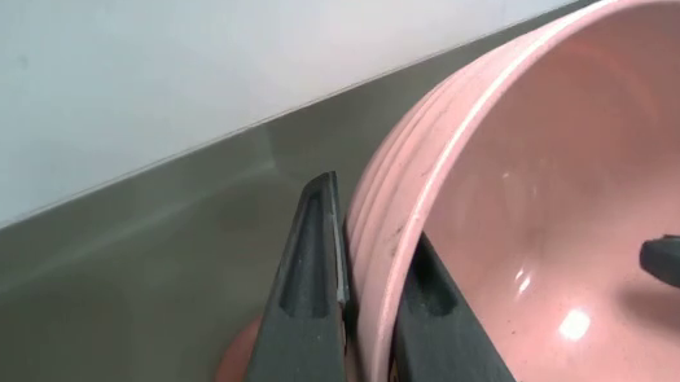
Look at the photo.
In this photo, of the point at 35,380 and the point at 575,286, the more distant one is the point at 35,380.
From where the picture was taken, the point at 610,136 is about fifteen centimetres away.
The z-distance from the camera to the bowl at 552,231 is seventeen centimetres.
Relative to the camera, the point at 513,301 sits at a depth of seventeen centimetres.
From where the picture was taken, the point at 622,222 is about sixteen centimetres away.
